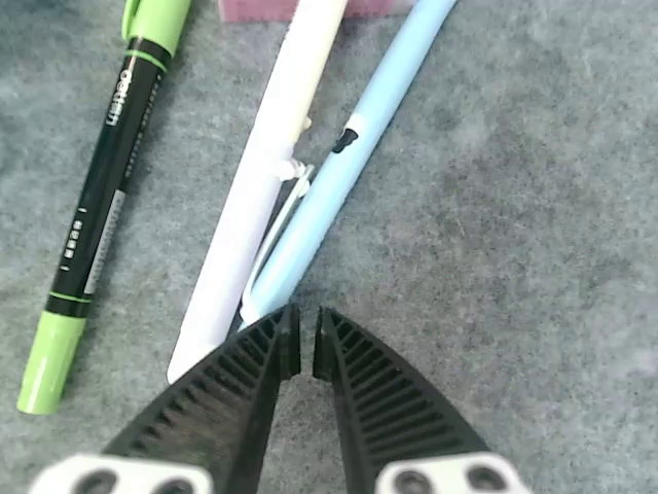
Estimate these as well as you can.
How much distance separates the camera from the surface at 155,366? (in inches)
About 5 inches.
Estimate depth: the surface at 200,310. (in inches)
About 5 inches.
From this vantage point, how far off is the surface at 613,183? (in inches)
About 6 inches.
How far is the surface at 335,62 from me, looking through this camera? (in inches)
About 6 inches.
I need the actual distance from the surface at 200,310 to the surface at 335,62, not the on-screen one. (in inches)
About 3 inches.
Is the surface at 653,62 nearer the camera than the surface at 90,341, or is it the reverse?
The surface at 90,341.
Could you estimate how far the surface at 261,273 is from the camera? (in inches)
About 5 inches.
